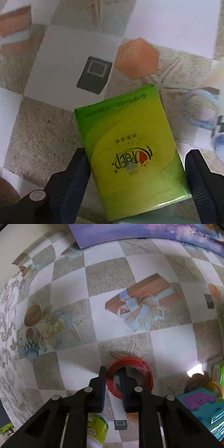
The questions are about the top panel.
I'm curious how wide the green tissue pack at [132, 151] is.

I'd estimate 44 mm.

